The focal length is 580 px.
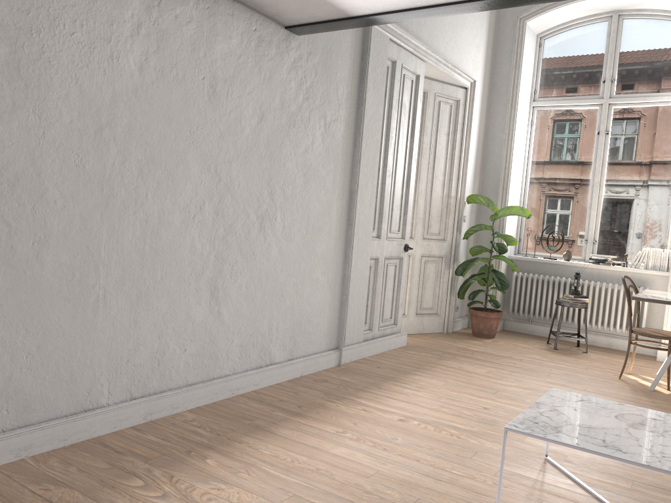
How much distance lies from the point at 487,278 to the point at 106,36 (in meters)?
5.02

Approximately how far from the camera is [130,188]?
3.02 meters

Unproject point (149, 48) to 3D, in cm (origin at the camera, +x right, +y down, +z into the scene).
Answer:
(-97, -109, 303)

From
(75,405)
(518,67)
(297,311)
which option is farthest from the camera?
(518,67)

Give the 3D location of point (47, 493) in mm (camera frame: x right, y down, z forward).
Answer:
(-1173, 966, 2366)

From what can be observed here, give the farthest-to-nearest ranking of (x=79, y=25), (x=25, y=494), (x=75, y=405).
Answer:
(x=75, y=405) > (x=79, y=25) > (x=25, y=494)

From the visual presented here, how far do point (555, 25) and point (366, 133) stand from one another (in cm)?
381

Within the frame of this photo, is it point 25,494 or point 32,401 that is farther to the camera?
point 32,401

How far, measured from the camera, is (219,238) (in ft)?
11.8

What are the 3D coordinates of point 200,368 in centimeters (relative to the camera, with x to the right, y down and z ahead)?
(-83, 69, 357)

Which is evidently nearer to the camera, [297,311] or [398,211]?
[297,311]

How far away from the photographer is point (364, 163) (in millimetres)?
4911

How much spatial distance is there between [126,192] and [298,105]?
5.09 ft

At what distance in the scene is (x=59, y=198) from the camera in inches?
107

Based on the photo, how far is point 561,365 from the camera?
5567 mm

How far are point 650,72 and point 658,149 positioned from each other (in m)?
0.90

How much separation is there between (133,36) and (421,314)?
451cm

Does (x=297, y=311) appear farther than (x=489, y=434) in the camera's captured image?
Yes

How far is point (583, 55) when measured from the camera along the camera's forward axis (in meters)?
7.05

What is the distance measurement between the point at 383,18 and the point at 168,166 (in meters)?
1.56

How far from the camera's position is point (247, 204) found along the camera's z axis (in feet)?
12.4

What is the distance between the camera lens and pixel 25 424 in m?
2.68

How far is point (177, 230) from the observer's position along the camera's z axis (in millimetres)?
3311
